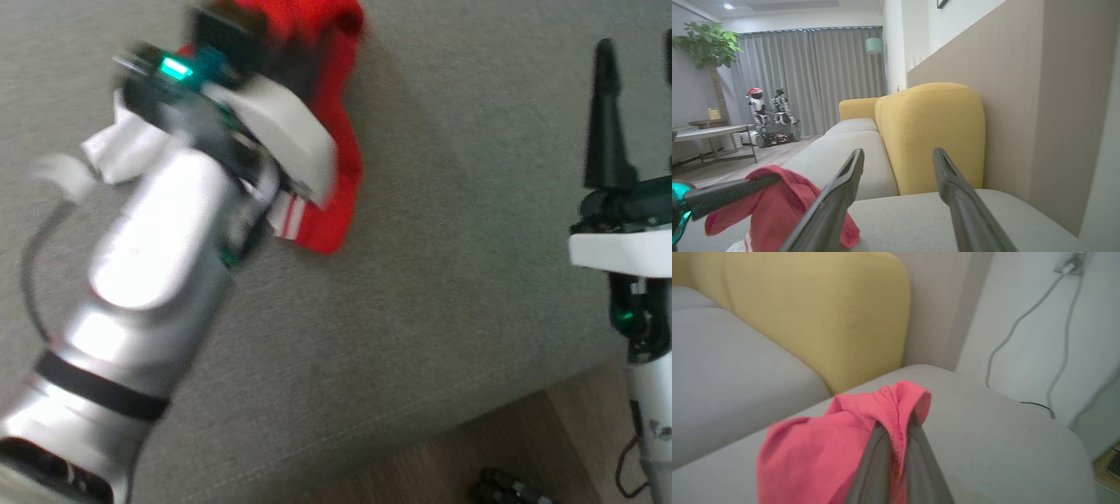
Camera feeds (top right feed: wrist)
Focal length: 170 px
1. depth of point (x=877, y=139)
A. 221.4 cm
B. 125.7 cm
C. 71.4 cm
B. 125.7 cm
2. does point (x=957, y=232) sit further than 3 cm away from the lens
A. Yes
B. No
A. Yes
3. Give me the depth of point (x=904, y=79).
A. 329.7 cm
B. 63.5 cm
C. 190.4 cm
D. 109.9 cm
C. 190.4 cm
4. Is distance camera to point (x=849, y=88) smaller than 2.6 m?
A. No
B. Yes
A. No
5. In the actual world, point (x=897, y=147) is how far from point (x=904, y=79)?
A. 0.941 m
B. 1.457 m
B. 1.457 m
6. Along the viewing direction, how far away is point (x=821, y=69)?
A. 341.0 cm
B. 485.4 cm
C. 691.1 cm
A. 341.0 cm
